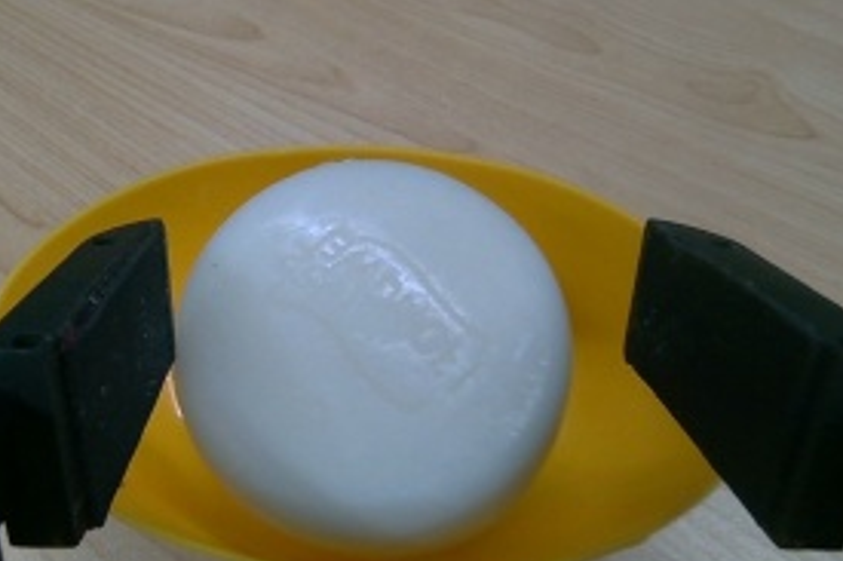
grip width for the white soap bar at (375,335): 56 millimeters
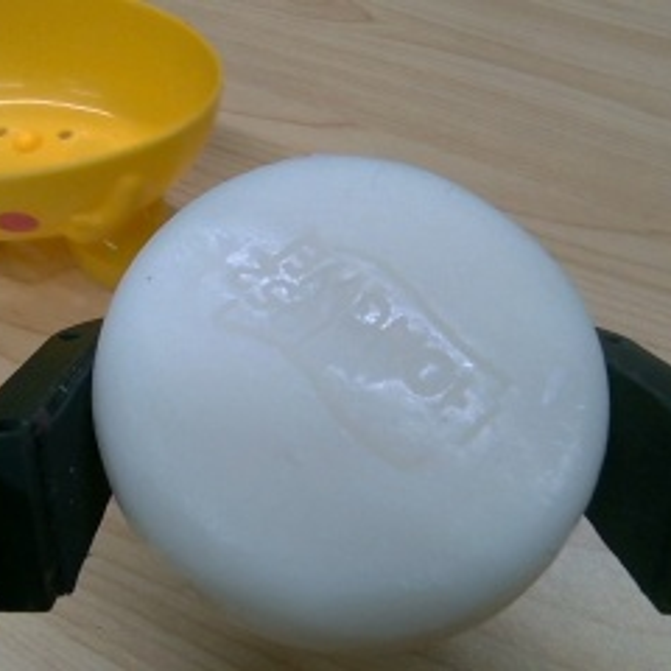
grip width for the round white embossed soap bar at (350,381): 60 millimeters
